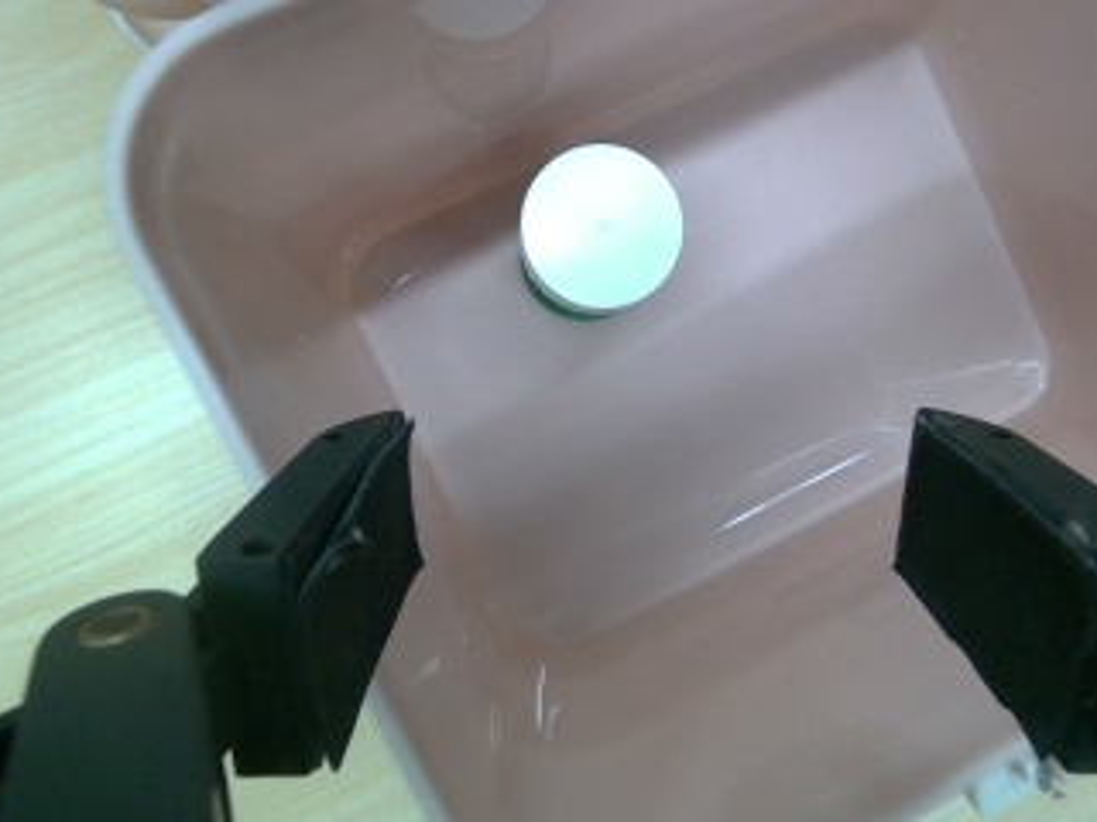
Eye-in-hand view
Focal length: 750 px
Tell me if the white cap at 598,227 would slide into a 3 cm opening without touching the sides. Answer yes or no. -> no
